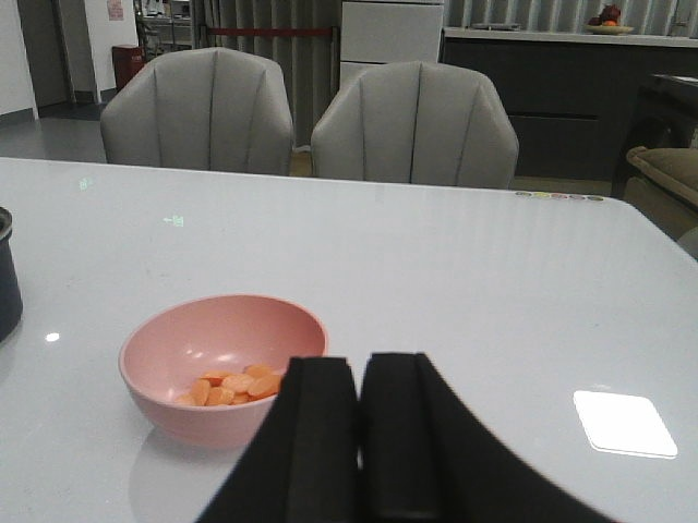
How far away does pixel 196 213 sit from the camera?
0.757 metres

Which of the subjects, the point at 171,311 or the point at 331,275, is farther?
the point at 331,275

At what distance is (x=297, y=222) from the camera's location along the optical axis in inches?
28.92

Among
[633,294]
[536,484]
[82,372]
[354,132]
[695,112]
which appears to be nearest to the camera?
[536,484]

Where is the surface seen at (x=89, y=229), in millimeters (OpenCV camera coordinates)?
(-326, -25, 689)

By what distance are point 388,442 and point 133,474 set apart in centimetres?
29.6

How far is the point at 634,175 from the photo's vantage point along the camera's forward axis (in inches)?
61.27

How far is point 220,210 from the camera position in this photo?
770 mm

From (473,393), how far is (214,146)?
3.747ft

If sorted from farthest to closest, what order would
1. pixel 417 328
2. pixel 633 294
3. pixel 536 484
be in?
pixel 633 294
pixel 417 328
pixel 536 484

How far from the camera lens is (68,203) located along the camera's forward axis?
777 mm

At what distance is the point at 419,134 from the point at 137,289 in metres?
0.915

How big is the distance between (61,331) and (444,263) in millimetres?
401

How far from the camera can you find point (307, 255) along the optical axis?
2.093ft

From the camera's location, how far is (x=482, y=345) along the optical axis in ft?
1.558

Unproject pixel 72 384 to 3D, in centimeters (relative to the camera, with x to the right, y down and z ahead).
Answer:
(-20.5, 10.2, 40.7)

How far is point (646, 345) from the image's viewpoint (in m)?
0.485

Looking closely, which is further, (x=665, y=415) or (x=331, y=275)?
(x=331, y=275)

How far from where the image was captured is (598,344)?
484mm

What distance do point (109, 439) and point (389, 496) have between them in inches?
13.08

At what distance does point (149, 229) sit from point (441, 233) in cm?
38.1

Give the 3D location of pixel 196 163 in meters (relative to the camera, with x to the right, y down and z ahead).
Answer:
(-0.388, -0.221, 1.403)

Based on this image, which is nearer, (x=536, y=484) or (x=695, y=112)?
(x=536, y=484)
